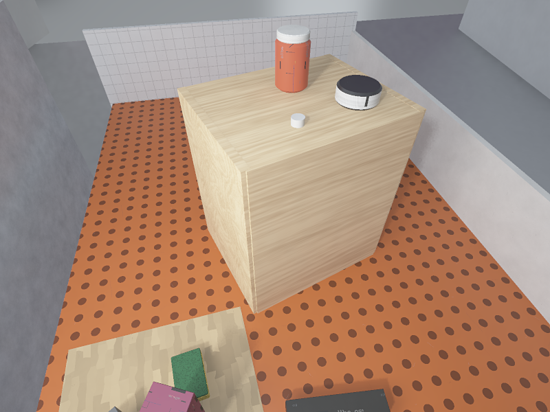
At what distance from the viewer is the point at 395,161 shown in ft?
2.220

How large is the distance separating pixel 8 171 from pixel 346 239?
111.3cm

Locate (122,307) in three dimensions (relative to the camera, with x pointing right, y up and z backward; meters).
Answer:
(-0.380, -0.253, -0.819)

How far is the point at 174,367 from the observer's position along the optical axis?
690mm

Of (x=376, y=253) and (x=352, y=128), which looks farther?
(x=376, y=253)

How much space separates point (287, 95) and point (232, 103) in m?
0.111

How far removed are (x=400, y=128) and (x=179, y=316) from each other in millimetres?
653

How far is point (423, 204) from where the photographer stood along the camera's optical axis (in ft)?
3.528

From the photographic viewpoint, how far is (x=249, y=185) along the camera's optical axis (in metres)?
0.509

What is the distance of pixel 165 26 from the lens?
1.372 m

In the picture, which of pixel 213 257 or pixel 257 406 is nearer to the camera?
pixel 257 406

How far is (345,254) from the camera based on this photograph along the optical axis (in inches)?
33.20

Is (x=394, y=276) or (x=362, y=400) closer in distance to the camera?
(x=362, y=400)

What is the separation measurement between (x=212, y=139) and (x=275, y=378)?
20.28 inches

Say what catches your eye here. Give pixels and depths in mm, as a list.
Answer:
- sponge [190, 373]: 681 mm
- can [358, 92]: 594 mm
- cap [298, 120]: 563 mm
- jar [292, 58]: 610 mm

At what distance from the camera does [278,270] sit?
2.380 feet

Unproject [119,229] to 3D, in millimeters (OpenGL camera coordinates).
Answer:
(-472, -70, -999)

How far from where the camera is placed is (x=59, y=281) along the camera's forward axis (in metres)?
1.294
